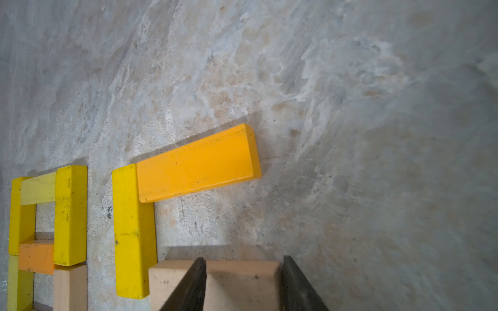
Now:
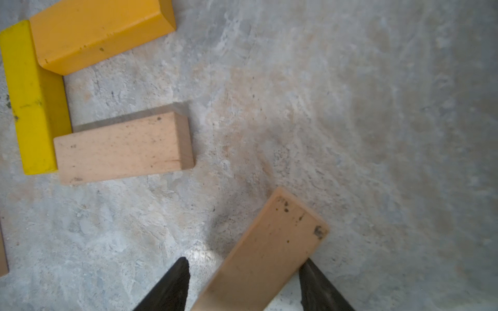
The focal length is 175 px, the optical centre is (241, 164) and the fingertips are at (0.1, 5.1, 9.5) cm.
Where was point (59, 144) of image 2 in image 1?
[153, 276]
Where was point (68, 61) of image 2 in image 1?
[162, 199]
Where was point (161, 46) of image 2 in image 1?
[245, 188]
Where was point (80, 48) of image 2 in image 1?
[175, 194]
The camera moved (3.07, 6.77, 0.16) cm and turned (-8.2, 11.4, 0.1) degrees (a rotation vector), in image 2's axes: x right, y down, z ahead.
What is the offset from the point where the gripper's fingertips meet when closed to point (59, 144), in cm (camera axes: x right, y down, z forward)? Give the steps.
In image 1: (153, 276)
Lens distortion: small
Without the rotation = (153, 276) rotated by (8.2, -11.4, -0.1) degrees = (114, 255)
Parallax in y = 255 - 144 = 111 px
Pixels from centre = 255 - 164 = 91 px
Depth = (focal length * move down - pixels from centre * move ahead) / parallax = (175 * 6.77 - 91 * 0.16) / 111 = (1184.75 - 14.56) / 111 = 1170.19 / 111 = 10.5 cm
Right of the camera = (x - centre x) * depth / focal length = (59 - 241) * 10.5 / 175 = -10.9 cm
Down from the camera = (y - centre y) * depth / focal length = (144 - 164) * 10.5 / 175 = -1.2 cm
Offset = (right, down, depth) - fingertips = (-10.9, -1.2, 10.5) - (0.1, 5.1, 9.5) = (-11.0, -6.3, 1.0) cm
Between the fingers? no
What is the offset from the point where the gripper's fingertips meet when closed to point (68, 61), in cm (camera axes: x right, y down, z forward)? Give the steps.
In image 1: (162, 199)
Lens distortion: small
Without the rotation = (162, 199) rotated by (8.2, -11.4, -0.1) degrees = (117, 176)
Parallax in y = 176 - 61 = 115 px
Pixels from centre = 176 - 164 = 12 px
Depth = (focal length * move down - pixels from centre * move ahead) / parallax = (175 * 6.77 - 12 * 0.16) / 115 = (1184.75 - 1.92) / 115 = 1182.83 / 115 = 10.3 cm
Right of the camera: about -10.2 cm
Down from the camera: about -5.7 cm
Offset = (right, down, depth) - fingertips = (-10.2, -5.7, 10.3) - (0.1, 5.1, 9.5) = (-10.3, -10.8, 0.8) cm
Between the fingers? no
